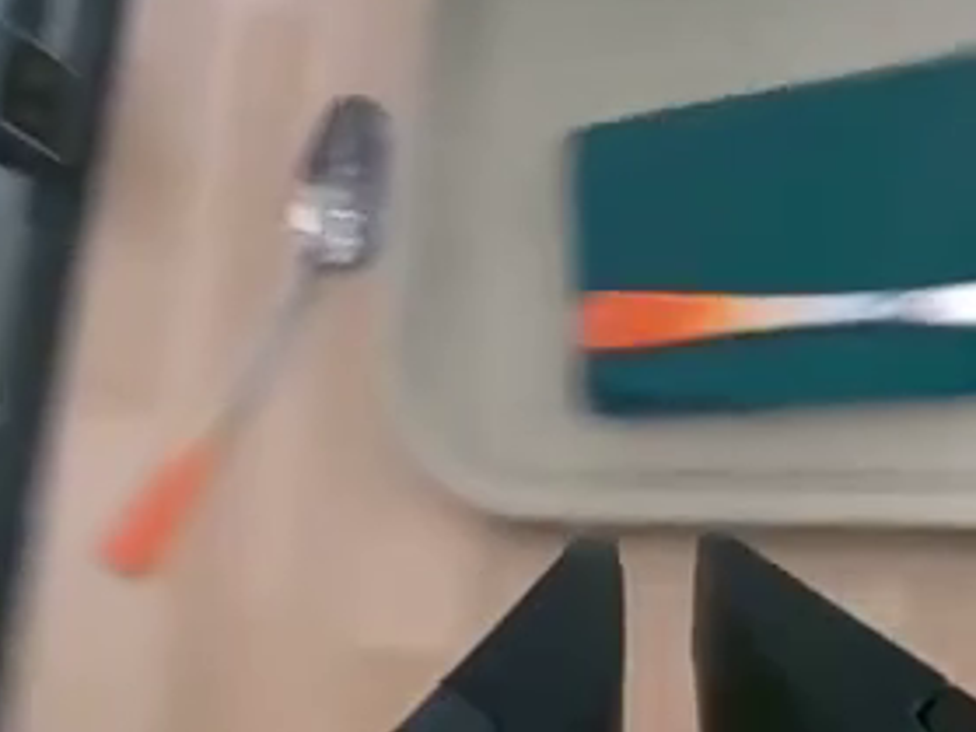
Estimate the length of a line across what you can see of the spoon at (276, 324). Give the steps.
Real span: about 20.8 cm
Edge pixels: (149, 573), (385, 112)
Span in the image = sqrt((385 - 149)^2 + (573 - 112)^2) = 518 px
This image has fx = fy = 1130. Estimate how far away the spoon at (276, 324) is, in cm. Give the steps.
Distance from the camera = focal length * real span / span in the image = 1130 * 20.8 / 518 = 45.4 cm
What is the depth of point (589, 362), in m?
0.409
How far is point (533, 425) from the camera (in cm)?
41.1
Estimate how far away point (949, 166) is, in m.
0.395
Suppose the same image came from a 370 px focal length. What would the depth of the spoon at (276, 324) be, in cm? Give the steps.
Distance from the camera = focal length * real span / span in the image = 370 * 20.8 / 518 = 14.9 cm
